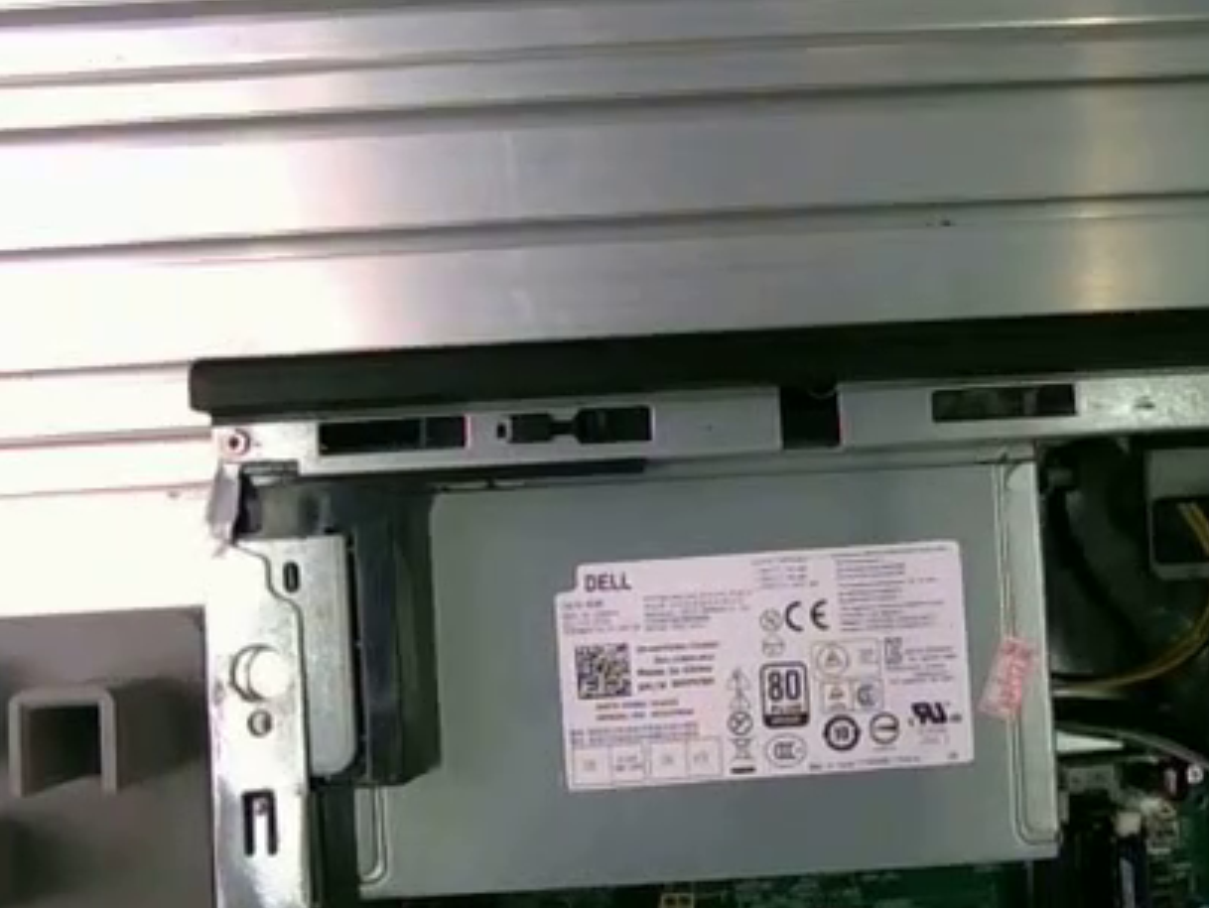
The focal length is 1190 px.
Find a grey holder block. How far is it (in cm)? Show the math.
Position in the image: (99, 733)
Opposite edges: (9, 741), (181, 735)
Apparent size = √((181 - 9)² + (741 - 735)²) = 172 px
Physical size ≈ 4.8 cm
Depth = focal length · physical size / apparent size = 1190 · 4.8 / 172 = 33.2 cm
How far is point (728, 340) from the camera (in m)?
0.215
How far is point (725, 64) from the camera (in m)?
0.388
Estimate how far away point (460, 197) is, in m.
0.384
